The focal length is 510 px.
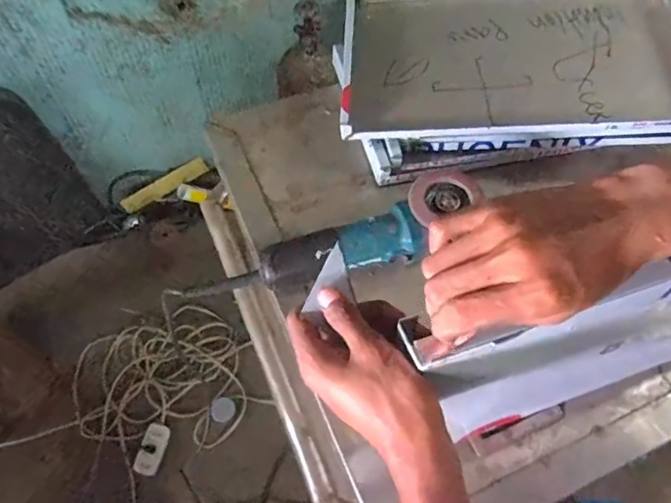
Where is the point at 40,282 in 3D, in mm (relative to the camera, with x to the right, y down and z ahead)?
(-891, 93, 1539)

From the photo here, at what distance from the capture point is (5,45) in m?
1.098

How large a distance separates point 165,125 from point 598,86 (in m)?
1.087

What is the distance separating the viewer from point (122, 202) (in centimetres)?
155.5

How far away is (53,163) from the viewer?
1379 mm

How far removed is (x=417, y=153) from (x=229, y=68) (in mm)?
748

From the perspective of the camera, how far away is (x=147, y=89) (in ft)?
4.241

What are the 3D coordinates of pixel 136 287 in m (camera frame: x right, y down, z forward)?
(-0.655, 0.120, 1.678)

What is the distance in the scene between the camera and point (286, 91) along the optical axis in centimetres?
131.0

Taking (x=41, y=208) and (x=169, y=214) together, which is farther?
(x=169, y=214)

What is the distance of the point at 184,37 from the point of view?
1.223 meters

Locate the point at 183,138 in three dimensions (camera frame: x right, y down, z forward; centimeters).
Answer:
(-43.7, -32.4, 146.4)

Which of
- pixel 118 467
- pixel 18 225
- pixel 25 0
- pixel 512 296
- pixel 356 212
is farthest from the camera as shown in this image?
pixel 18 225

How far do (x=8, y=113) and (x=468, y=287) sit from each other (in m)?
1.325

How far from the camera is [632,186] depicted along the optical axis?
302 millimetres

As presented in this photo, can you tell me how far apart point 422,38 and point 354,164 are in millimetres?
222

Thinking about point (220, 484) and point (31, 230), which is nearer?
point (220, 484)

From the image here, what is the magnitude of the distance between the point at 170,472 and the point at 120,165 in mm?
848

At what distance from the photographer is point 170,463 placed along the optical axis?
1258 mm

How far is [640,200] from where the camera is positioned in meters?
0.293

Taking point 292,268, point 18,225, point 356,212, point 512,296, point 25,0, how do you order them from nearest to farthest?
1. point 512,296
2. point 292,268
3. point 356,212
4. point 25,0
5. point 18,225

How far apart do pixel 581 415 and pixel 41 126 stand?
52.73 inches

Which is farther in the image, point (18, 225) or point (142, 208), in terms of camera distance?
point (142, 208)
